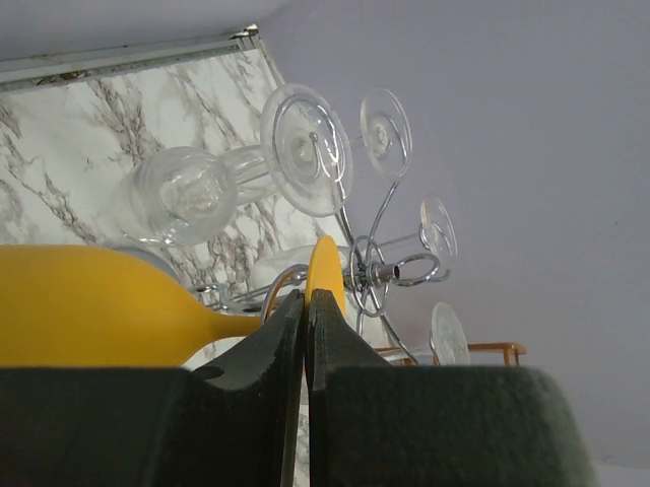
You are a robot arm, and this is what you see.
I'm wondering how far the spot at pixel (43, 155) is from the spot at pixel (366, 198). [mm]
588

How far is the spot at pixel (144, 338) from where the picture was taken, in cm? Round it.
15

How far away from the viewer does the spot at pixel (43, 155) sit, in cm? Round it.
41

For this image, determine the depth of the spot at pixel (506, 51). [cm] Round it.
62

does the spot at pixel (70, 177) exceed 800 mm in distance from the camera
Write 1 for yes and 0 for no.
0

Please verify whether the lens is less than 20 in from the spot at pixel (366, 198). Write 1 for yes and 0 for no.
0

